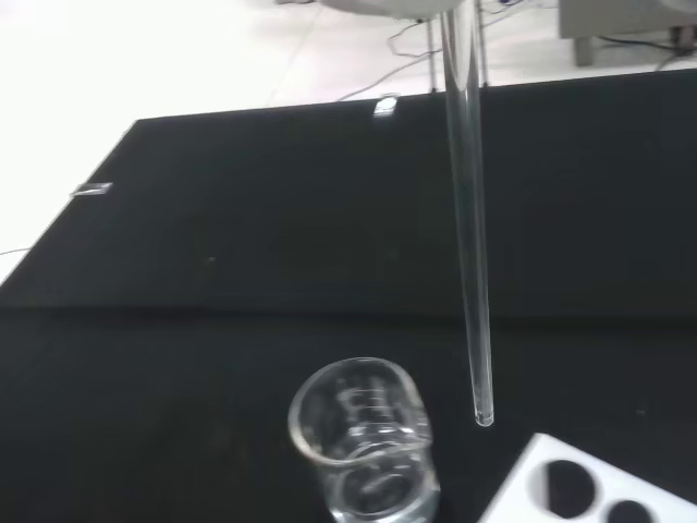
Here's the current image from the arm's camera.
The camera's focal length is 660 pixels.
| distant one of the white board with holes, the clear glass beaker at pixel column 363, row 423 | clear glass beaker |
